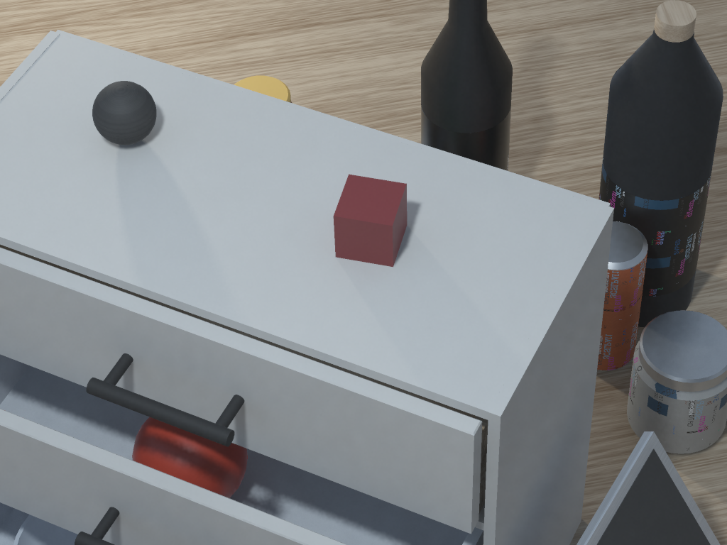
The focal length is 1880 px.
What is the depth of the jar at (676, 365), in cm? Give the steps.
True size ≈ 11.5 cm
Edges: (676, 311), (676, 453)
Apparent size = 453 - 311 = 142 px
Depth = focal length × true size / apparent size = 1880 × 11.5 / 142 = 152.3 cm
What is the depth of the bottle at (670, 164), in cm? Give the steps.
True size ≈ 8.6 cm
Edges: (602, 154), (710, 171)
Apparent size = √((710 - 602)² + (171 - 154)²) = 109 px
Depth = focal length × true size / apparent size = 1880 × 8.6 / 109 = 148.3 cm
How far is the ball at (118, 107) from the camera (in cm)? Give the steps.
True size ≈ 4.1 cm
Edges: (101, 90), (146, 135)
Apparent size = √((146 - 101)² + (135 - 90)²) = 64 px
Depth = focal length × true size / apparent size = 1880 × 4.1 / 64 = 120.4 cm
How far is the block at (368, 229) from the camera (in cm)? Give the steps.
True size ≈ 5.2 cm
Edges: (363, 261), (377, 179)
Apparent size = √((377 - 363)² + (261 - 179)²) = 83 px
Depth = focal length × true size / apparent size = 1880 × 5.2 / 83 = 117.8 cm
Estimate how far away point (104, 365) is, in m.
1.24
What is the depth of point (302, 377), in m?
1.15
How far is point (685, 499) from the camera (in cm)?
133.3
